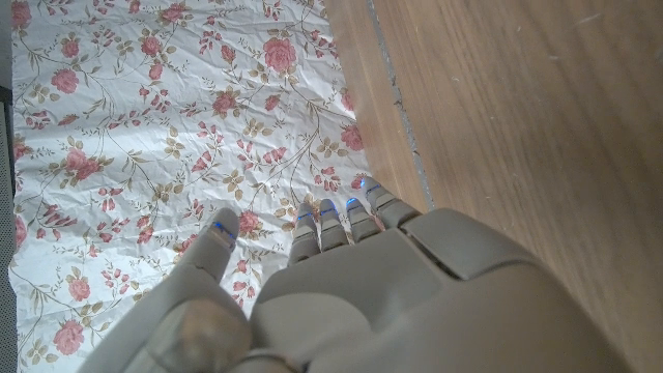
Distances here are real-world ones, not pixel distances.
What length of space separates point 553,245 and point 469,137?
7.9cm

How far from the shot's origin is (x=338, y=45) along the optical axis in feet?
1.74

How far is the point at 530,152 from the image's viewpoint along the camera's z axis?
0.407 feet

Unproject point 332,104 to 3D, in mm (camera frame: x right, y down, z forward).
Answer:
(14, -194, 559)

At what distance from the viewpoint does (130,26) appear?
59.9 cm

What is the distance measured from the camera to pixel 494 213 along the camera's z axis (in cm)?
16.3

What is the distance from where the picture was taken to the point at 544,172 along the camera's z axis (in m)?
0.12

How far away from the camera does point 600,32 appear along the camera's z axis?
8.6cm

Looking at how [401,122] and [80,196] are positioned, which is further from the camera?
[80,196]

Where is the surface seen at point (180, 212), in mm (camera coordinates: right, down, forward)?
(-321, 43, 512)

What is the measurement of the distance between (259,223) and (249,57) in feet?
1.26

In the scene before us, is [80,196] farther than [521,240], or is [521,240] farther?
[80,196]

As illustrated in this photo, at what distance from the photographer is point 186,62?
58.1 cm

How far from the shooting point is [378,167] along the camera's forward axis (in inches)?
17.39

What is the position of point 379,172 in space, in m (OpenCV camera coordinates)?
(0.102, -0.034, 0.444)

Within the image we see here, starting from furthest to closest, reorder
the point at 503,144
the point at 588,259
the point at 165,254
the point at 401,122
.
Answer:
1. the point at 165,254
2. the point at 401,122
3. the point at 503,144
4. the point at 588,259

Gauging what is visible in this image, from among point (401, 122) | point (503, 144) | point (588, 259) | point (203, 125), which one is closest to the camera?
point (588, 259)

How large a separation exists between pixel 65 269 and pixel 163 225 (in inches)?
8.89

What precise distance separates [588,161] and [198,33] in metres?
0.75

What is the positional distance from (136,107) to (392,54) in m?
0.63

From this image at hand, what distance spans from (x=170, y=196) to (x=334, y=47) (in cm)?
50.3

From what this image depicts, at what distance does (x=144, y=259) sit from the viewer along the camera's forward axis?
49.0cm

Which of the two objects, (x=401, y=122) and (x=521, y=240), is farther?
(x=401, y=122)
